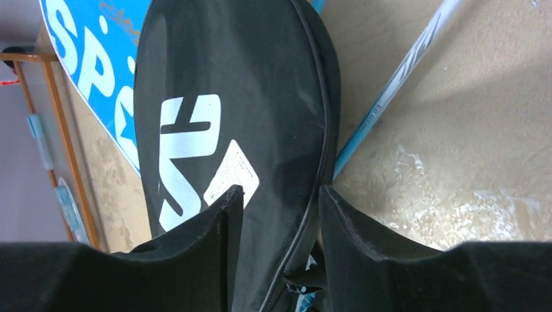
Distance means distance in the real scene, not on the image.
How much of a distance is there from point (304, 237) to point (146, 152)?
0.164 meters

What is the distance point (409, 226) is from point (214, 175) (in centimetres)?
13.1

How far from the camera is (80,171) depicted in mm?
557

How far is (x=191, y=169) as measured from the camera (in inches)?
8.65

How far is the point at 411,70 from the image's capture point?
16.0 cm

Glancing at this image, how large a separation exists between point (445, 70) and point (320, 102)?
66mm

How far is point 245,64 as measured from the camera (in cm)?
17.2

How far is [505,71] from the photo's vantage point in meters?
0.135

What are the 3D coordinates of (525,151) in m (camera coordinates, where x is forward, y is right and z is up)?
(0.138, 0.118, 0.002)

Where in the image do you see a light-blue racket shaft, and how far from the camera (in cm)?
[401, 78], 16.2 cm

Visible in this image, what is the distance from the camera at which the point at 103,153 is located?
0.486 meters

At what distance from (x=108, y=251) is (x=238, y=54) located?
615 millimetres

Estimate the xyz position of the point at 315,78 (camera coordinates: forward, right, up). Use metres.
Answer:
(0.149, 0.020, 0.039)

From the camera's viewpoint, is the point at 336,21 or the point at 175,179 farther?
the point at 175,179

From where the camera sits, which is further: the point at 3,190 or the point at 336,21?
the point at 3,190

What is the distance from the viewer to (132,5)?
28.4 centimetres

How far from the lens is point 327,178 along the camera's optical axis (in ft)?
0.517

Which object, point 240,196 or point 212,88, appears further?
point 212,88
